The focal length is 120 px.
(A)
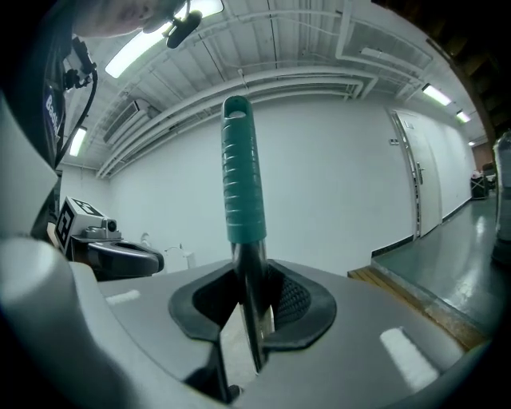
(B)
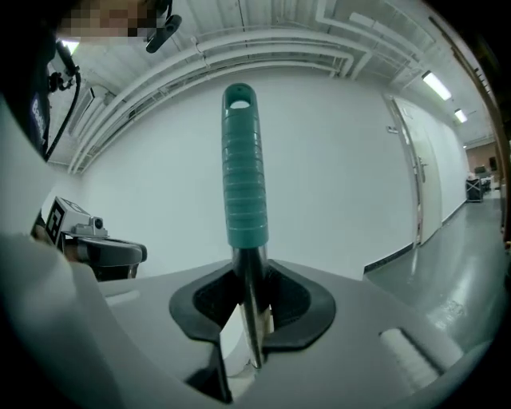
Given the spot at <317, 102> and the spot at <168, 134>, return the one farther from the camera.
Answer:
The spot at <168, 134> is further.
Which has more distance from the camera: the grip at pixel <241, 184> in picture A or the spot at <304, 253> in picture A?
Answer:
The more distant is the spot at <304, 253> in picture A.
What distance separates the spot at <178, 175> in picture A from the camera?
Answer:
Close to 1.61 meters.
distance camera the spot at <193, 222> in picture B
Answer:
I'd estimate 1.01 meters.
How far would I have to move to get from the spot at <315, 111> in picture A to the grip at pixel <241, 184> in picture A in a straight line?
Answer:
Around 1.81 meters, point to point.
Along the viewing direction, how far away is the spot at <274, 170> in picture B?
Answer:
0.93 meters.
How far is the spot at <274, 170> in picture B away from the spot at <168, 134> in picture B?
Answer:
About 1.22 meters, straight-line.
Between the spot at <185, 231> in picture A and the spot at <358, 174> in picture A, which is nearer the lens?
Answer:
That's the spot at <358, 174> in picture A.
